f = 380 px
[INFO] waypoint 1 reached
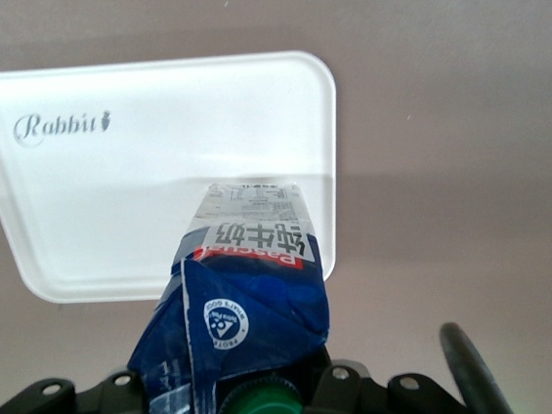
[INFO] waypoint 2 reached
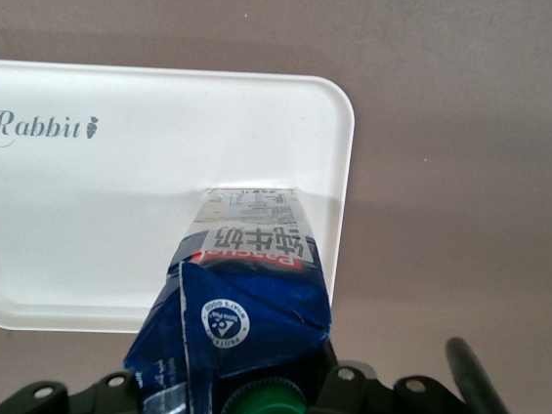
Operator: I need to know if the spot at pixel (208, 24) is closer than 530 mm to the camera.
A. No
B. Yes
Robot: B. Yes
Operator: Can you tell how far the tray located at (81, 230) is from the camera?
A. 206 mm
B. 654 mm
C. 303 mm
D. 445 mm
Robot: C. 303 mm
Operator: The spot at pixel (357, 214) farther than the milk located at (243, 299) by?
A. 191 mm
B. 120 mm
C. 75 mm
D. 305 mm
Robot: A. 191 mm
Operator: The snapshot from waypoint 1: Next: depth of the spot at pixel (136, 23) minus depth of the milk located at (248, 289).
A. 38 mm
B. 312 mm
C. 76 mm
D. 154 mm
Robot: D. 154 mm
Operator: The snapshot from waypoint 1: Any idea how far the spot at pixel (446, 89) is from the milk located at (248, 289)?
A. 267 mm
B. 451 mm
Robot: A. 267 mm
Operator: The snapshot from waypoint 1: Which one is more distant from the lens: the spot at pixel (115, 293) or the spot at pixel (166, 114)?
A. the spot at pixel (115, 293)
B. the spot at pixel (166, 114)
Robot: A. the spot at pixel (115, 293)
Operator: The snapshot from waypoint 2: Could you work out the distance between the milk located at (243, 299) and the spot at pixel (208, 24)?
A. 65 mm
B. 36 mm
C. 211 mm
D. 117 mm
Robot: C. 211 mm
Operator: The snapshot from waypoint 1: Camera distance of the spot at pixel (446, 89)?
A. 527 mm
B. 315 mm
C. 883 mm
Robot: B. 315 mm
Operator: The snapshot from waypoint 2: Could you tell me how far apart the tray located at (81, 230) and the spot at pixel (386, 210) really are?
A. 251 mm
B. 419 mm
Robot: A. 251 mm
